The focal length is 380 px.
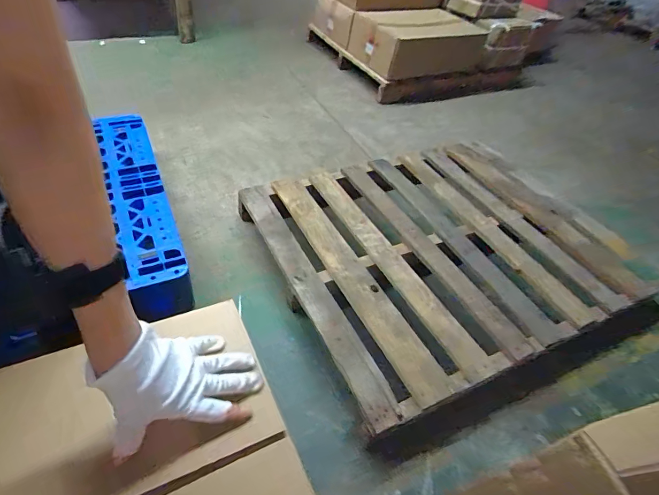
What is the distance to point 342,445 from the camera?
2.841ft

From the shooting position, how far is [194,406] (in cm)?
40.1

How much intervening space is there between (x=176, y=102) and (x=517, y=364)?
216.4cm

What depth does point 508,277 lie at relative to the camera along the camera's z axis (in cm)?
117.6

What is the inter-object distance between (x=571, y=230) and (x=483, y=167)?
366 mm

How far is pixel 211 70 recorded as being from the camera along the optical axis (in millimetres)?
2321

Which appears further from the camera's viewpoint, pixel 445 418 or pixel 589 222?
pixel 589 222

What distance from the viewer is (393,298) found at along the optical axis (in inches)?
41.35

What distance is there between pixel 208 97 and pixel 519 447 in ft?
7.350

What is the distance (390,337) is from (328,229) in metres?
0.389

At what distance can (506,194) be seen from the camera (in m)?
1.463

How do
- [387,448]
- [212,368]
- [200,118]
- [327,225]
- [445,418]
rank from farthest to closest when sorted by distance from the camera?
[200,118] > [327,225] > [445,418] > [387,448] > [212,368]

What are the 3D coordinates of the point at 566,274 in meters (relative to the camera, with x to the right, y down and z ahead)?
(0.649, 0.073, 1.138)

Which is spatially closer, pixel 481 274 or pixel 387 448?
pixel 387 448

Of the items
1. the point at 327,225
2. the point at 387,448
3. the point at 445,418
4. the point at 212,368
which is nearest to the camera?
the point at 212,368

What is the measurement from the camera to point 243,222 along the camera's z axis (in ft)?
4.218

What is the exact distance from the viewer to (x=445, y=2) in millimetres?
2357

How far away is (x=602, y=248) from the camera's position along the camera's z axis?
1.244 metres

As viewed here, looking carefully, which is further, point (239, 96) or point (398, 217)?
point (239, 96)

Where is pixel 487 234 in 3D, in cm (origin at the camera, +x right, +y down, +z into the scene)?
(47.3, -3.8, 122.4)

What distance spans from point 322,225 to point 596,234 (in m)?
0.830

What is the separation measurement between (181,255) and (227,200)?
1.446ft

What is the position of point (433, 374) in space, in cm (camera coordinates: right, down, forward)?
(23.3, 28.7, 90.2)
